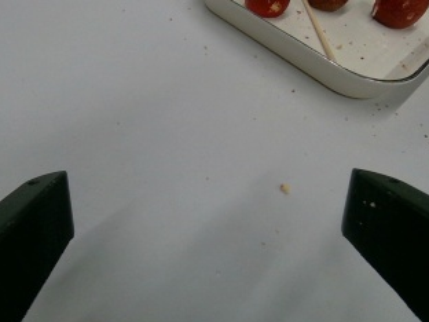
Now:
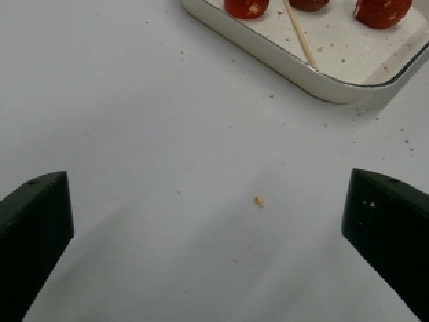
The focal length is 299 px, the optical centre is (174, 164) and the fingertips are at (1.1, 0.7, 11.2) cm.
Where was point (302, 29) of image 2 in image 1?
[321, 27]
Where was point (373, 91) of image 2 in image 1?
[392, 87]
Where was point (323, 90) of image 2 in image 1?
[344, 85]
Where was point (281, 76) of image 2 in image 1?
[301, 72]
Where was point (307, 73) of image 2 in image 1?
[328, 68]
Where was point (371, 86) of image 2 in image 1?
[391, 81]
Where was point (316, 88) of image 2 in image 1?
[337, 84]
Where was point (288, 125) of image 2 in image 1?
[309, 119]
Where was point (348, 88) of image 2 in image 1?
[368, 83]
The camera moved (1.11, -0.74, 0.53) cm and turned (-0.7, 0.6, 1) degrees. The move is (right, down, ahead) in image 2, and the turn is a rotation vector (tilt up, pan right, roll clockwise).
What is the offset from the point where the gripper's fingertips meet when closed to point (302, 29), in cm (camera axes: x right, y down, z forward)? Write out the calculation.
Match in image 1: (321, 27)
Lens distortion: small
With the camera's turn undone = (321, 27) rotated by (0.7, -0.6, -1) degrees = (316, 21)
Disparity in x = 316 − 302 = 14 px
Pixels from centre = 316 − 174 = 142 px
Depth = (focal length × move right − pixels from centre × move ahead) ÷ disparity = (299 × 1.11 − 142 × 0.53) ÷ 14 = (331.89 − 75.26) ÷ 14 = 256.63 ÷ 14 = 18.3 cm
Right of the camera = (x − centre x) × depth ÷ focal length = (302 − 174) × 18.3 ÷ 299 = 7.8 cm
Down from the camera = (y − centre y) × depth ÷ focal length = (29 − 164) × 18.3 ÷ 299 = -8.3 cm
Offset = (right, down, depth) − fingertips = (7.8, -8.3, 18.3) − (1.1, 0.7, 11.2) = (6.7, -9.0, 7.1) cm
Between the fingers? no
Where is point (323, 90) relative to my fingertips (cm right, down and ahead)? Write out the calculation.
Match in image 1: (344, 85)
Lens distortion: small
With the camera's turn undone = (344, 85) rotated by (0.7, -0.6, -1) degrees = (339, 79)
Disparity in x = 339 − 323 = 16 px
Pixels from centre = 339 − 174 = 165 px
Depth = (focal length × move right − pixels from centre × move ahead) ÷ disparity = (299 × 1.11 − 165 × 0.53) ÷ 16 = (331.89 − 87.45) ÷ 16 = 244.44 ÷ 16 = 15.3 cm
Right of the camera = (x − centre x) × depth ÷ focal length = (323 − 174) × 15.3 ÷ 299 = 7.6 cm
Down from the camera = (y − centre y) × depth ÷ focal length = (90 − 164) × 15.3 ÷ 299 = -3.8 cm
Offset = (right, down, depth) − fingertips = (7.6, -3.8, 15.3) − (1.1, 0.7, 11.2) = (6.5, -4.5, 4.1) cm
Between the fingers? no
